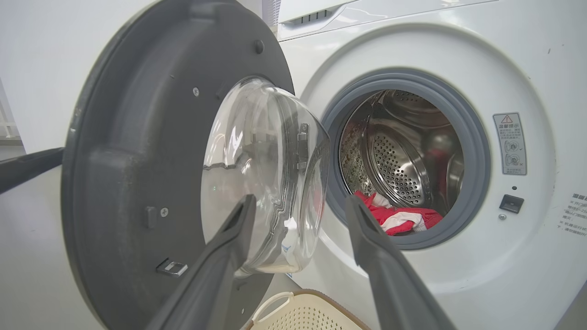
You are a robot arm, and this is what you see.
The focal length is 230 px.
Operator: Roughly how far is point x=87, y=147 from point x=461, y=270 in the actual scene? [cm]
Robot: About 47.0 cm apart.
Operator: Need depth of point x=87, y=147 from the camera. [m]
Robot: Its depth is about 0.135 m.
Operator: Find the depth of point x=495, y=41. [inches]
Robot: It's roughly 9.7 in from the lens.
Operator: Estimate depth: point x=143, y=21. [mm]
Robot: Around 163 mm.
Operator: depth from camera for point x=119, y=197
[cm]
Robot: Roughly 13.8 cm from the viewpoint.
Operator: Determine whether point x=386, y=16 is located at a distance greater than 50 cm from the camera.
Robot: No.
